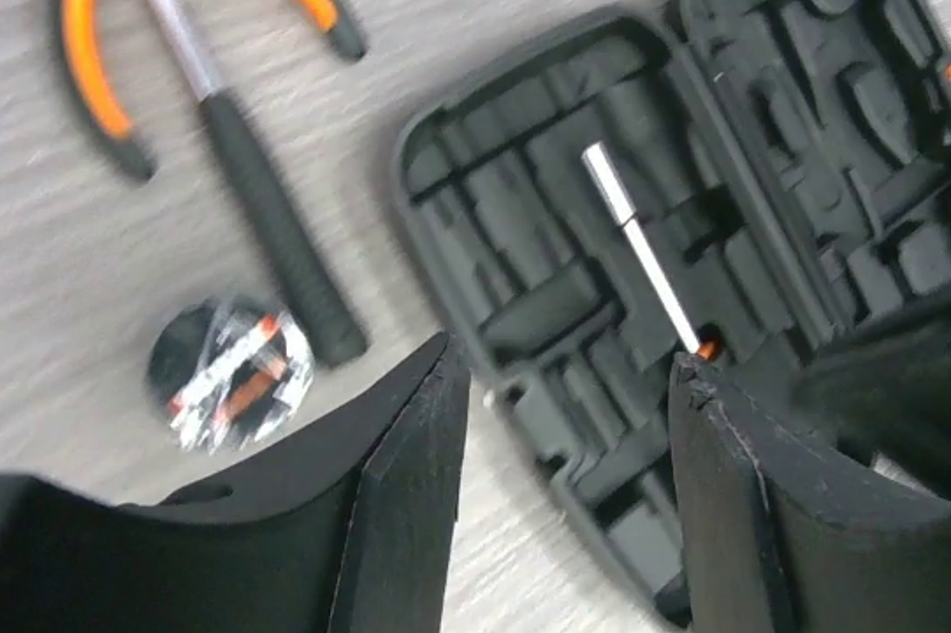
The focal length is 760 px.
Of the screwdriver at <595, 155> and the tool kit at <776, 109>, which is nearer to your fingertips?
the screwdriver
